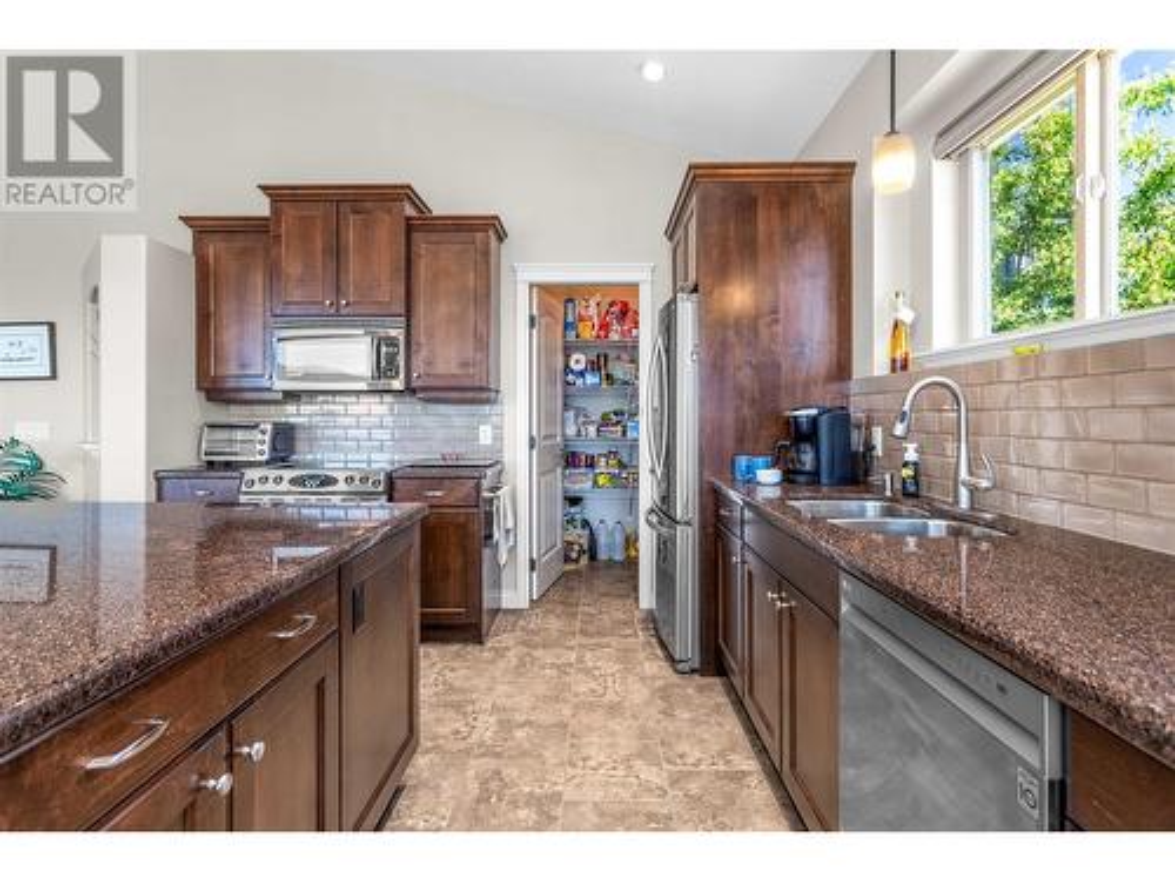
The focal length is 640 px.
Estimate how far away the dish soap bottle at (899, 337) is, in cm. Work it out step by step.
Endpoints: (903, 292), (898, 372)
Actual span ≈ 32.5 cm
Span in the image = √((903 − 898)² + (372 − 292)²) = 80 px
Distance from the camera = focal length × actual span ÷ span in the image = 640 × 32.5 ÷ 80 = 260.0 cm
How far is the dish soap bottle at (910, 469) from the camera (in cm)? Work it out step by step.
Endpoints: (909, 442), (910, 497)
Actual span ≈ 19.4 cm
Span in the image = √((910 − 909)² + (497 − 442)²) = 55 px
Distance from the camera = focal length × actual span ÷ span in the image = 640 × 19.4 ÷ 55 = 225.7 cm
